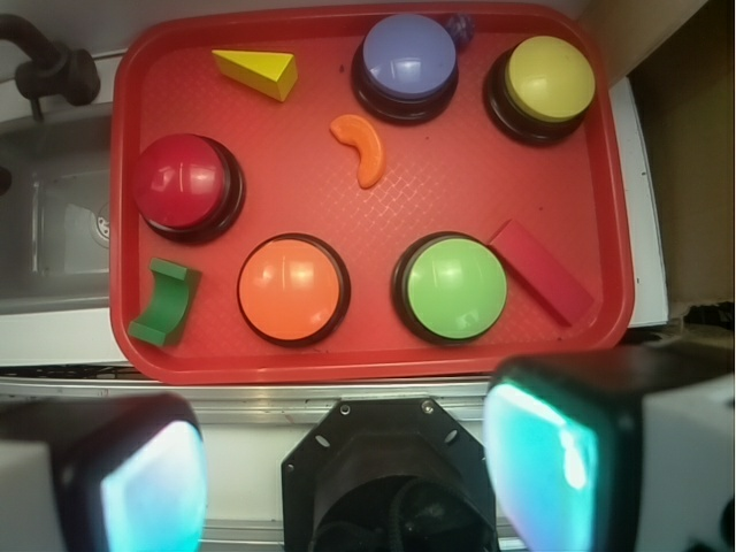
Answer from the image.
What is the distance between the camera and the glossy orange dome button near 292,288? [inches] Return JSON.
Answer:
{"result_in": 10}
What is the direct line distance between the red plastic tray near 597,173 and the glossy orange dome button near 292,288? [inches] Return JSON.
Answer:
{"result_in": 10}
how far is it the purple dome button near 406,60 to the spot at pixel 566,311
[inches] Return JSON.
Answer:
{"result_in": 9}
